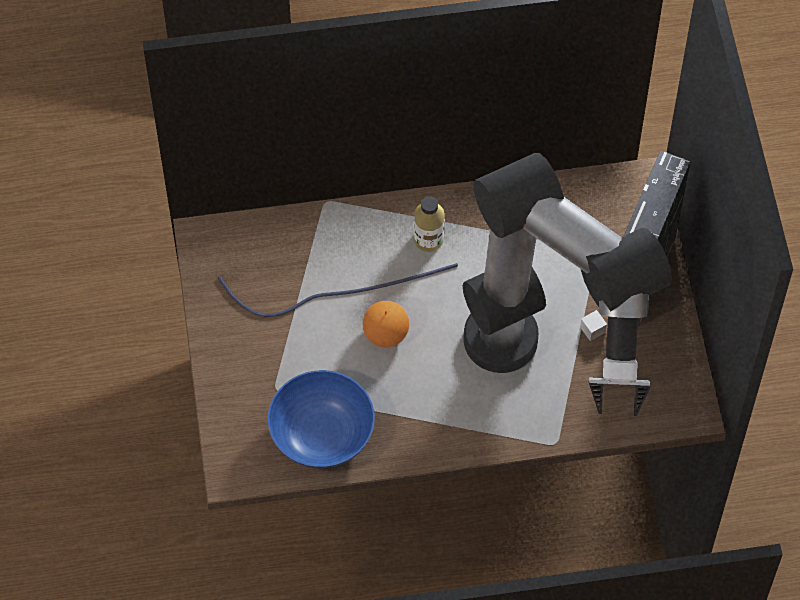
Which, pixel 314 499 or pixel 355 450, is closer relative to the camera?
pixel 355 450

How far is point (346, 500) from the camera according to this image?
5.246 meters

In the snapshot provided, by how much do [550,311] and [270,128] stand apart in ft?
2.101

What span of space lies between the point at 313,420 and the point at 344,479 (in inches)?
4.87

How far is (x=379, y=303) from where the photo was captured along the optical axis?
4.350 metres

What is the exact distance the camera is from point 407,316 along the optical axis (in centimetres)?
435.5

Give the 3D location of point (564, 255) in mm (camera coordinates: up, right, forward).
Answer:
(70, 260, 3893)

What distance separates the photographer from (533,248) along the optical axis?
4045 millimetres

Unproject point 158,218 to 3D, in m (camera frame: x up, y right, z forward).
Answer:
(0.184, -0.546, 5.576)

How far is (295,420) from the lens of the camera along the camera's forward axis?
14.137 ft

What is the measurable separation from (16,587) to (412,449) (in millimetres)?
1238

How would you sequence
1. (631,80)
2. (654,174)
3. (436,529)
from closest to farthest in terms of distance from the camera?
1. (654,174)
2. (631,80)
3. (436,529)

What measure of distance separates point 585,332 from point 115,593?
1315 millimetres

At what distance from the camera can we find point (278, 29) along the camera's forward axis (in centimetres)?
434.2

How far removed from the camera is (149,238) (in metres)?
5.551

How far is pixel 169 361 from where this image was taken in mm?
5404
